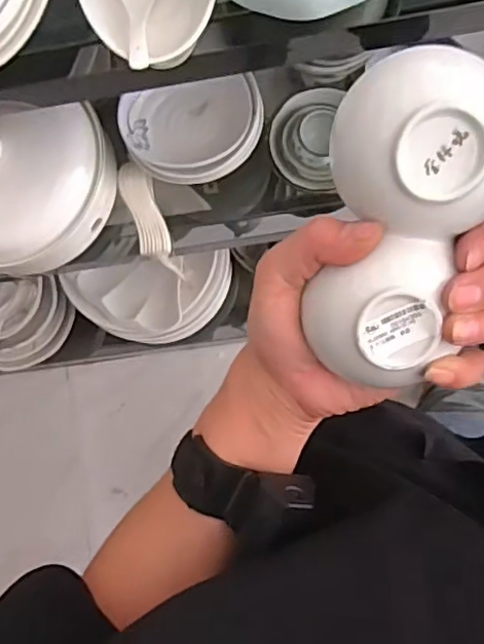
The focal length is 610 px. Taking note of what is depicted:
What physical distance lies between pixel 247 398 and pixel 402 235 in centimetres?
13.0

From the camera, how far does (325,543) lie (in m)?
0.302

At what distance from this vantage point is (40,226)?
86.3 centimetres

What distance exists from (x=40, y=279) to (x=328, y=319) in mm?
1116

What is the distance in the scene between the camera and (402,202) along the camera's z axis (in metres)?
0.265

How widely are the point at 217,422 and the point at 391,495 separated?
107 mm

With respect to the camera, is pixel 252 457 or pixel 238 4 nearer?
pixel 252 457

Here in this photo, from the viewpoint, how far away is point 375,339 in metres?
0.284

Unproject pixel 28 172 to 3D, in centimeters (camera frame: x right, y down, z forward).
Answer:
(-29.0, -20.4, 84.1)

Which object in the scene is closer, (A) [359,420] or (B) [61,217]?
(A) [359,420]

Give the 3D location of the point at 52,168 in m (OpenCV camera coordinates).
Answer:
(-0.256, -0.208, 0.838)

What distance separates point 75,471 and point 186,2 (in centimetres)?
132.4

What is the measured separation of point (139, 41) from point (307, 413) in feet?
1.274

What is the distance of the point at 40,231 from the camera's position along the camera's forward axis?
867mm

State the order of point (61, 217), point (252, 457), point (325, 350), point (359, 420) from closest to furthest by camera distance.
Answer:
1. point (325, 350)
2. point (252, 457)
3. point (359, 420)
4. point (61, 217)

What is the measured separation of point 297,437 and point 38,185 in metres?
0.638

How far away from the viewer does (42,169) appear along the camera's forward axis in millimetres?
839

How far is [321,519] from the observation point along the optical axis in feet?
1.028

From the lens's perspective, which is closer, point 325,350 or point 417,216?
point 417,216

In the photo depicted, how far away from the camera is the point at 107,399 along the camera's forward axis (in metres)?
1.617

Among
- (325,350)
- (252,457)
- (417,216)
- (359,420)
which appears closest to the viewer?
(417,216)

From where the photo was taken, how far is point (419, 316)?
27.9 cm

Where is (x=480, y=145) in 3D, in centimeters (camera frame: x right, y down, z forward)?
(9.8, -7.2, 25.1)
